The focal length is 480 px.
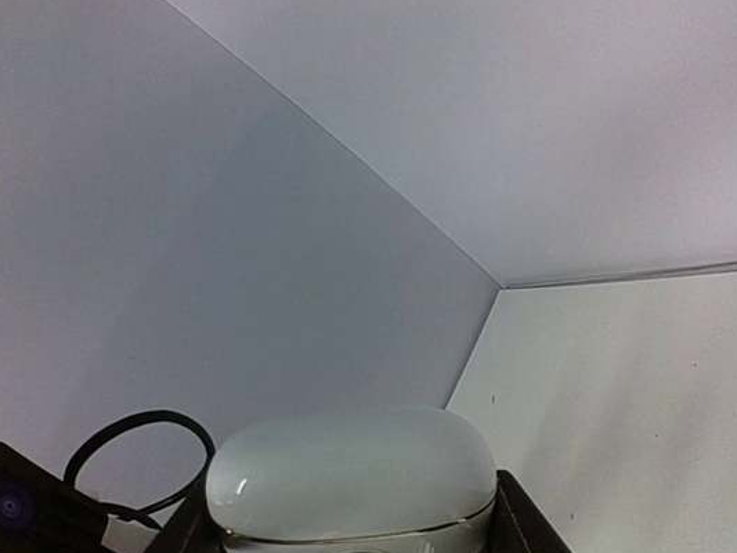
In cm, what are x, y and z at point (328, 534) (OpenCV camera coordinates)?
(-0.6, 4.2, 7.0)

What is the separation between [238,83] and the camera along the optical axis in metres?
0.61

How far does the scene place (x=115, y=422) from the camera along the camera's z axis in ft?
1.63

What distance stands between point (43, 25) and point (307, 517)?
680 mm

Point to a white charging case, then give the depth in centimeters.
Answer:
(351, 481), 7.3 centimeters

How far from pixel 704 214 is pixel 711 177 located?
6.2 centimetres

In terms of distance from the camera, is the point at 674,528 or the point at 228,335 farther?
the point at 228,335

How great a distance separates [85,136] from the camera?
496mm

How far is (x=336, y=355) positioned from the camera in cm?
65.5

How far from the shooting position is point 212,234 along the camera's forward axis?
578mm

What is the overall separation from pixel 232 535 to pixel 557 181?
555mm

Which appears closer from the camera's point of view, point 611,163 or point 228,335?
point 611,163

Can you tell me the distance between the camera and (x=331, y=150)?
67.5cm

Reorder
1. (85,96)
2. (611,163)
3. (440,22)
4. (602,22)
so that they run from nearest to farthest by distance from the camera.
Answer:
(602,22) < (440,22) < (611,163) < (85,96)

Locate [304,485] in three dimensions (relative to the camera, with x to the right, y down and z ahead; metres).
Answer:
(-0.010, 0.034, 0.072)

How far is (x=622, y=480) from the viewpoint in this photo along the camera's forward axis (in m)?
0.43

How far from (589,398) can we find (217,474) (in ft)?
1.84

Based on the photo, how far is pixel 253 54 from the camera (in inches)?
23.18
